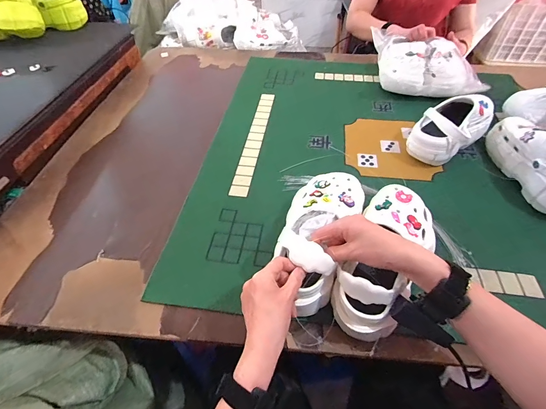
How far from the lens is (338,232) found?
1.303ft

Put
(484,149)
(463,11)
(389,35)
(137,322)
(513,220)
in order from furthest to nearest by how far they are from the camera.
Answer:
(463,11) → (389,35) → (484,149) → (513,220) → (137,322)

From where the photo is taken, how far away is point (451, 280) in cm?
34.3

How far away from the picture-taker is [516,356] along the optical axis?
316 millimetres

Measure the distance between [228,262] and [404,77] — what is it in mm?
680

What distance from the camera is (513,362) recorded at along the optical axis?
1.045 feet

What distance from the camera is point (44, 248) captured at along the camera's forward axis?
57.5 cm

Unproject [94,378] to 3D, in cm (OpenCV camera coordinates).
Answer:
(-30.9, 30.2, 56.7)

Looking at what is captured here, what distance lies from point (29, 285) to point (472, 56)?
2871 millimetres

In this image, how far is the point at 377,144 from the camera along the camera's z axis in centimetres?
73.0

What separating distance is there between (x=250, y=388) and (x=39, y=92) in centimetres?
86.2

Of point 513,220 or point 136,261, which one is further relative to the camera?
point 513,220

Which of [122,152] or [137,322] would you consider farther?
[122,152]

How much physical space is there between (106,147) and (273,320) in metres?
0.60

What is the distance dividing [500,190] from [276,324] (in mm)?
580

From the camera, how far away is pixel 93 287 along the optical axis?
0.52 metres

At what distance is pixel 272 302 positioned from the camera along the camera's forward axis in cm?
37.1

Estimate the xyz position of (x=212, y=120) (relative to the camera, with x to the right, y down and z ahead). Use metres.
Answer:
(-0.163, -0.232, 0.828)

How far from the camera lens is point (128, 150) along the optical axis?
722 millimetres

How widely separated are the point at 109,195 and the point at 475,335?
2.127 feet

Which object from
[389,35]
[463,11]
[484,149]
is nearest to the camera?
[484,149]

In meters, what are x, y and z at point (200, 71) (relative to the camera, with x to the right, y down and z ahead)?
(-0.238, -0.440, 0.988)

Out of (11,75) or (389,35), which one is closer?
(11,75)
